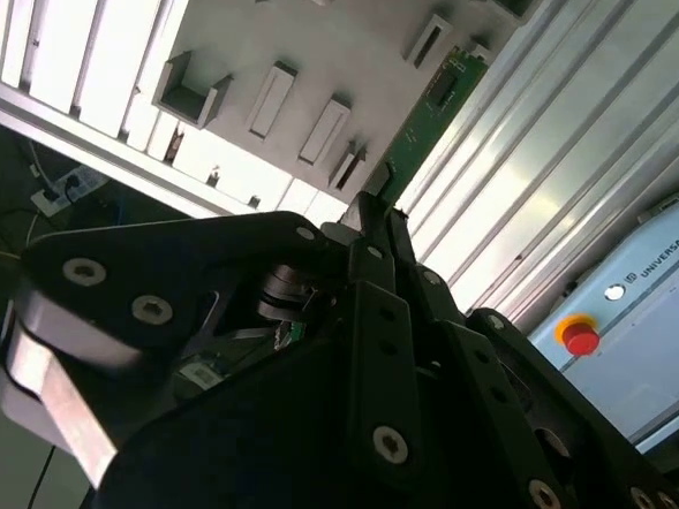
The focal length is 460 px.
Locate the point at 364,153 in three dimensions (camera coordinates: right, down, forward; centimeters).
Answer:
(2.0, -8.0, 36.3)

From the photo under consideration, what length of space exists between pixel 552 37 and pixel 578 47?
21 mm

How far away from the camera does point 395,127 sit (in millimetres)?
356

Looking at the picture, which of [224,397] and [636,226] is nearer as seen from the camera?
[224,397]

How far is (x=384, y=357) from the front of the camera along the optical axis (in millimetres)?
80

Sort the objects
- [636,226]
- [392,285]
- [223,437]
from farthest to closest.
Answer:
[636,226]
[392,285]
[223,437]

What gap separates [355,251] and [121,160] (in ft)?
1.12

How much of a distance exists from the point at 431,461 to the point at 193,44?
339 millimetres

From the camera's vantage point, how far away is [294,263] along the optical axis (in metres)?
0.11

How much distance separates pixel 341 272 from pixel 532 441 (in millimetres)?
60

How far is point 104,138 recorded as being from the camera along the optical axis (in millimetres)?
377

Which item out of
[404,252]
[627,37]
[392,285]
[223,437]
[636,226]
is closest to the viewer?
[223,437]

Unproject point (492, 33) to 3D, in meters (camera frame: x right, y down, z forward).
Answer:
(0.108, -0.156, 0.317)

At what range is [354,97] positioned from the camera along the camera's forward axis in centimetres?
34.4

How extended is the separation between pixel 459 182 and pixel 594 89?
0.12 metres

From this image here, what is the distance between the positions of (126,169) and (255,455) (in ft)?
1.27

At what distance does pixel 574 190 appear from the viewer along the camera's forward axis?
1.270 feet

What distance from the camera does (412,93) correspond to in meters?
0.34

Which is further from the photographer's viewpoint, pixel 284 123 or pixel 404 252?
pixel 284 123

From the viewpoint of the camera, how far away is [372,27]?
318 mm

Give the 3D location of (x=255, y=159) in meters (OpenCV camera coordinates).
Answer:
(-0.070, -0.080, 0.383)

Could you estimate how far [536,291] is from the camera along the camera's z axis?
44.7 centimetres

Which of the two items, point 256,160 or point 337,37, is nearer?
point 337,37
